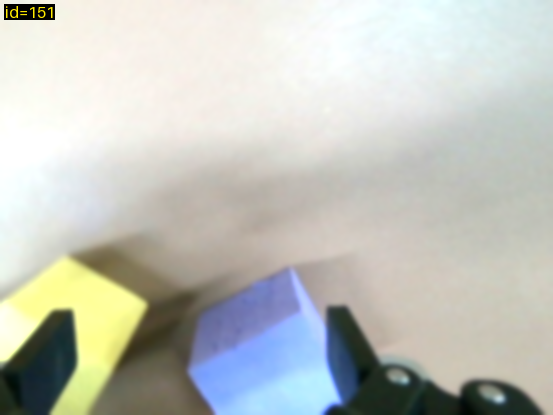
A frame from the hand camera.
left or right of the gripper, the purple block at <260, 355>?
Right.
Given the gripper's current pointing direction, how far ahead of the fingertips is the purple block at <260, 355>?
2.7 centimeters.
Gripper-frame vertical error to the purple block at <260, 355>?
3.4 centimeters down.
